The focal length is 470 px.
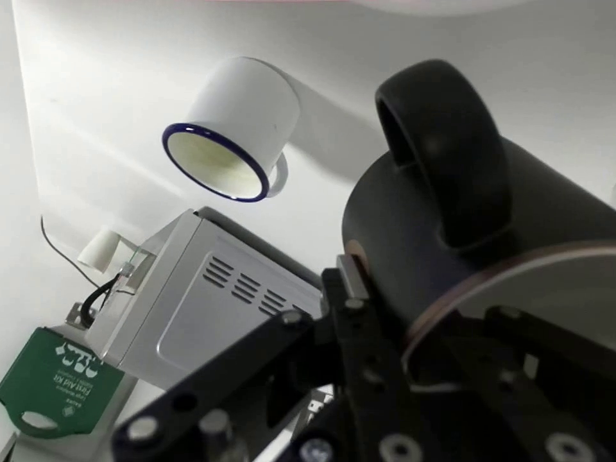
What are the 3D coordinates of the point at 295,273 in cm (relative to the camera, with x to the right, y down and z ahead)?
(-1.8, 6.0, 66.6)

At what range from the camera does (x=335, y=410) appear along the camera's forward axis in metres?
0.094

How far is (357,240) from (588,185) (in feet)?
0.785

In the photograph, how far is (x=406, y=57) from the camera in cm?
29.3

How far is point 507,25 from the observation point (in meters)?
0.250

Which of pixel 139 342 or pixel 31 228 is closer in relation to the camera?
pixel 139 342

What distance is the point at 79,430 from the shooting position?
4.028ft

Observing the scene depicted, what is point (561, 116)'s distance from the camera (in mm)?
285

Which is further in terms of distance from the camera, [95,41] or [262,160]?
[95,41]

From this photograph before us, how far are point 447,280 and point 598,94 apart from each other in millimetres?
212

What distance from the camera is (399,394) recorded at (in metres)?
0.088

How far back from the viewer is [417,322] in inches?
4.79

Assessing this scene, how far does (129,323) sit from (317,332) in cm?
48.4

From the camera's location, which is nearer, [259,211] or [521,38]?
[521,38]

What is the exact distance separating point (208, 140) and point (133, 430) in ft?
0.878

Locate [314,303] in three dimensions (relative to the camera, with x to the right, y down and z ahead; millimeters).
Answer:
(9, 102, 653)

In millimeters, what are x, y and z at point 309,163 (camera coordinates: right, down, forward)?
(1, -64, 437)

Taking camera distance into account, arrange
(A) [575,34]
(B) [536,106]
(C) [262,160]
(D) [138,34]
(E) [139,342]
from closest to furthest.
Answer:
(A) [575,34]
(B) [536,106]
(C) [262,160]
(D) [138,34]
(E) [139,342]

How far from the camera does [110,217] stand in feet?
2.874

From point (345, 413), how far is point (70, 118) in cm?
60.5

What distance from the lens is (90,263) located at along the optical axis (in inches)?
37.25

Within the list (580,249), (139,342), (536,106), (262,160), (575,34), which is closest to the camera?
(580,249)

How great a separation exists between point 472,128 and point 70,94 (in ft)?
1.728
